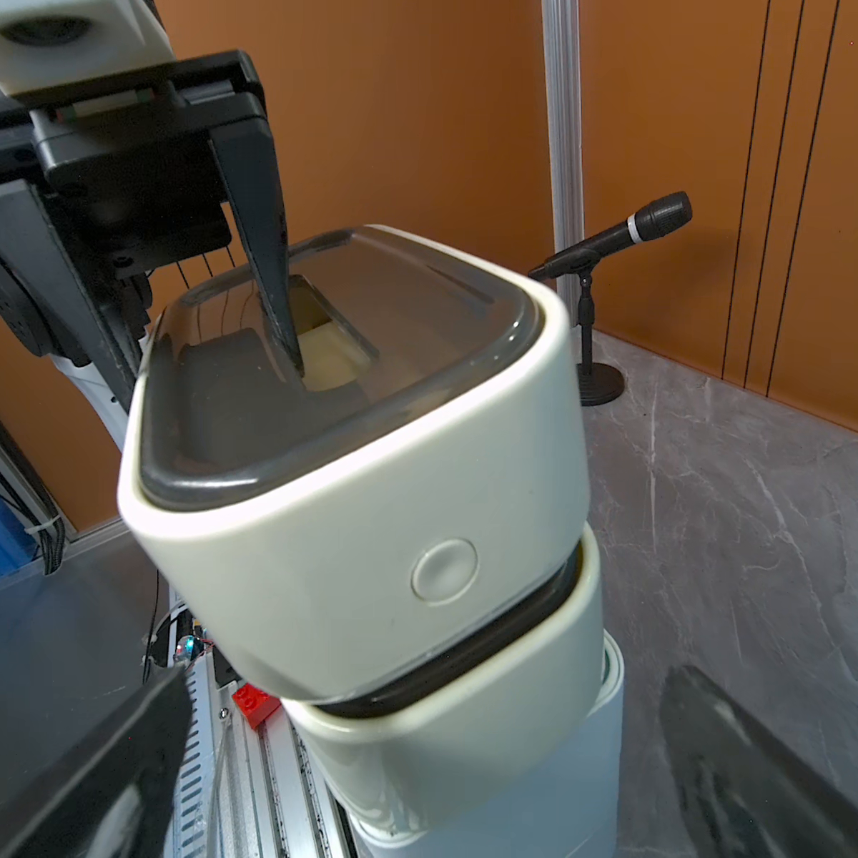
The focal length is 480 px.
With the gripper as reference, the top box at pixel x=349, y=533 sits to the left.
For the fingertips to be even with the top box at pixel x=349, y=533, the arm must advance 14 mm.
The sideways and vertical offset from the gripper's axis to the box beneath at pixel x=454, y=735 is 7 mm right and 55 mm down.
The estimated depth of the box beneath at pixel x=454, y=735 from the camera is 143 mm.
